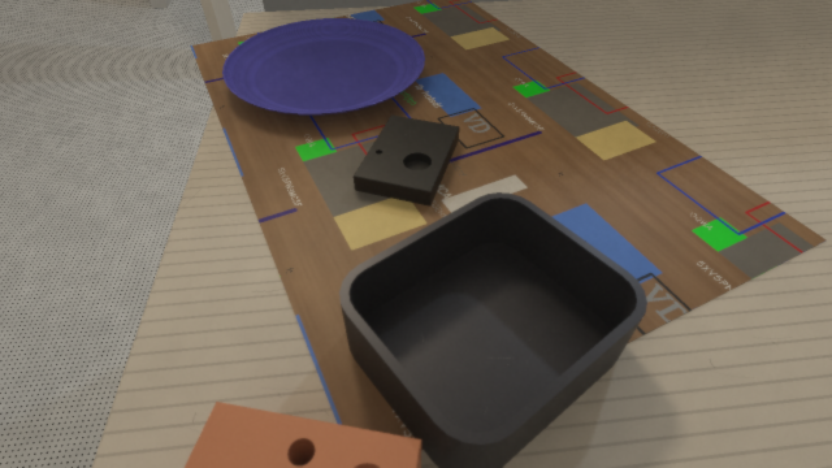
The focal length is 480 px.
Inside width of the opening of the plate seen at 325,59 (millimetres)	189 mm
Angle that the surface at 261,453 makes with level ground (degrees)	0°
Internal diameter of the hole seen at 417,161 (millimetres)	21 mm
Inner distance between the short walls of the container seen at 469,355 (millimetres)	119 mm
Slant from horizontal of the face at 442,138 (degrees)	0°
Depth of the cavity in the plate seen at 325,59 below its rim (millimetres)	13 mm
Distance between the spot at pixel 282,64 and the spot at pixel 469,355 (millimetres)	366 mm
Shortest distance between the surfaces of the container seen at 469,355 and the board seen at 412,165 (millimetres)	47 mm
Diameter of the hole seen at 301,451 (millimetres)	11 mm
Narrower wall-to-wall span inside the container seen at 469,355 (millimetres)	101 mm
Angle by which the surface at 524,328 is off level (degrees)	0°
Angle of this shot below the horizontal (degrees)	46°
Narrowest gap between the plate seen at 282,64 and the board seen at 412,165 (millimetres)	19 mm
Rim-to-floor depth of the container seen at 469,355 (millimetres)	39 mm
